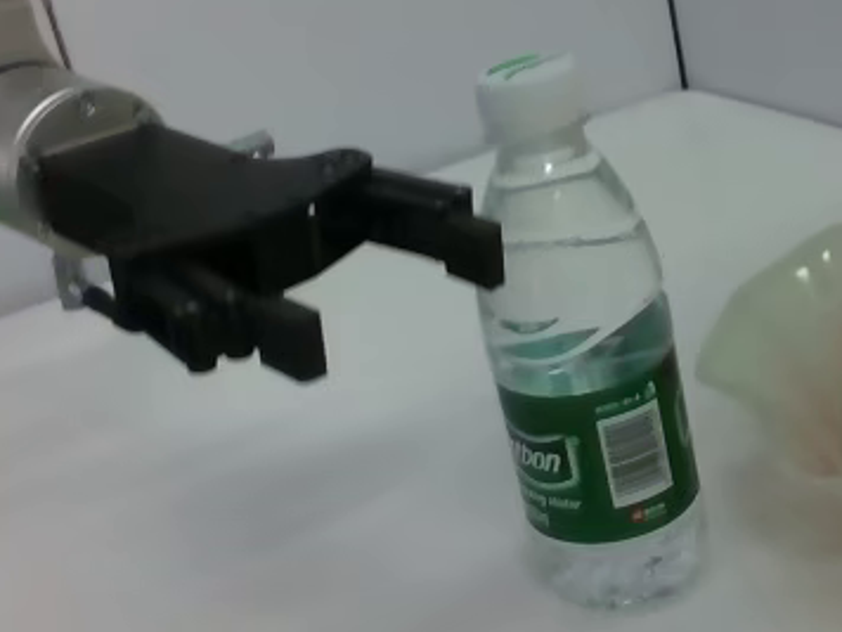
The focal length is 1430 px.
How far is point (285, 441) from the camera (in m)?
0.629
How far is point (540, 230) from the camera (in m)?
0.427
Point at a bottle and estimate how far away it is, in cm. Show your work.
Pixel: (587, 389)
Edge pixels: (519, 56), (636, 603)
Apparent size = √((636 − 519)² + (603 − 56)²) = 559 px
Real size ≈ 17.8 cm
Depth = focal length × real size ÷ apparent size = 1430 × 17.8 ÷ 559 = 45.5 cm
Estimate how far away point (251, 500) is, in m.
0.583
